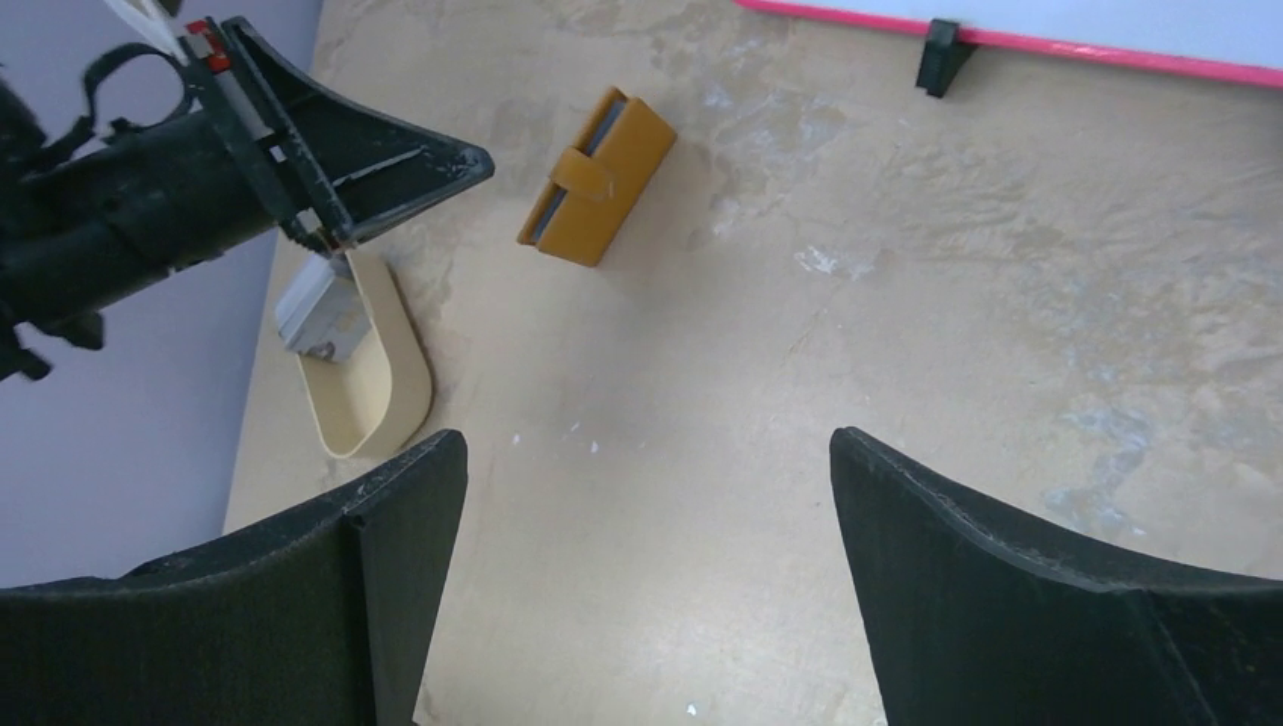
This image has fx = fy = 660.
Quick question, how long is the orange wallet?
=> Approximately 10.4 centimeters.
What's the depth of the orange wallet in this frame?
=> Around 39.1 centimeters.
